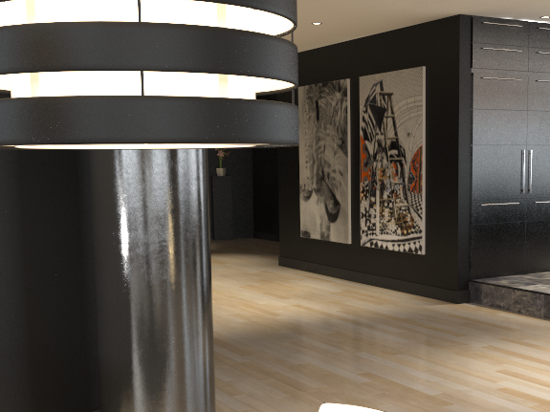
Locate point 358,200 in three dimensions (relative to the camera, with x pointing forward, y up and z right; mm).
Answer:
(9578, 63, 947)

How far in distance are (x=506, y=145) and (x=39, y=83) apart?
24.3 ft

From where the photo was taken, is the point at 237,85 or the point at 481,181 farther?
the point at 481,181

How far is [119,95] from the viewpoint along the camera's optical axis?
1.25m

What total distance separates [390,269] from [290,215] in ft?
7.65

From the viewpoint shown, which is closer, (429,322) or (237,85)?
(237,85)

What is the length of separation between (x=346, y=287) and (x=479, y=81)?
269cm

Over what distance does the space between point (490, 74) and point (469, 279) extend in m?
1.99

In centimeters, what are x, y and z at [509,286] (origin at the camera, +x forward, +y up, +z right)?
(764, -74, 217)

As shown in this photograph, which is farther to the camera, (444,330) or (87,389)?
(444,330)

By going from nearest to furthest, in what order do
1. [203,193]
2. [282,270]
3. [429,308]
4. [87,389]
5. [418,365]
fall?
1. [203,193]
2. [87,389]
3. [418,365]
4. [429,308]
5. [282,270]

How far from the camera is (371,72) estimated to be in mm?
9251

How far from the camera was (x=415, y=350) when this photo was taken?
6.10 meters

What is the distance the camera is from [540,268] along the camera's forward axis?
8530 mm

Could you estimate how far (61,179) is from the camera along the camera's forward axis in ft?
13.8

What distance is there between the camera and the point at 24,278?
4.07 metres

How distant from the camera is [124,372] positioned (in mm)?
3886

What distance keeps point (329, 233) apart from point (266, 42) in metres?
8.86

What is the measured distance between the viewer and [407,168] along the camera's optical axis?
28.4 ft

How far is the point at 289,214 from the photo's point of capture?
11076 millimetres

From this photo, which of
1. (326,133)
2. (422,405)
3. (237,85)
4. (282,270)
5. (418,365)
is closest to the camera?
(237,85)

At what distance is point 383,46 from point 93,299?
555 centimetres

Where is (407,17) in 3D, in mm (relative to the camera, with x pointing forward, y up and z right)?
(8139, 1789, 1272)
